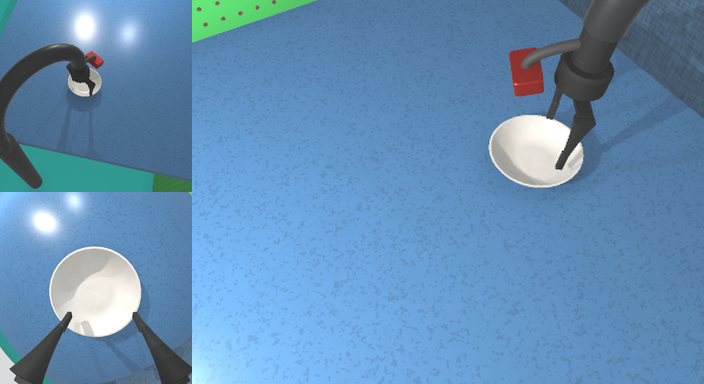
Operator: Estimate depth: the point at <157, 280>.
A: 0.07 m B: 0.31 m C: 0.15 m
Robot: C
Operator: For this image, determine the depth of the point at <87, 359>.
A: 0.11 m B: 0.19 m C: 0.55 m D: 0.32 m
Robot: B
Operator: closer one? the point at <25, 264> / the point at <29, 336>
A: the point at <25, 264> B: the point at <29, 336>
Robot: A
Operator: Estimate depth: the bowl at <95, 291>.
A: 0.16 m B: 0.25 m C: 0.60 m D: 0.39 m
Robot: A
Operator: Is the point at <72, 243> at less than 0.08 m from the camera?
A: Yes B: No
Robot: B
Operator: How far away does the point at <145, 311> sit from the point where this was shot?
A: 0.10 m B: 0.16 m
Robot: B
Operator: what is distance between the bowl at <95, 291> and the point at <145, 311>
A: 0.19 m B: 0.11 m C: 0.03 m D: 0.06 m
Robot: B
Operator: How far does the camera sit from the point at <34, 249>?
A: 0.34 m B: 0.16 m
Robot: B
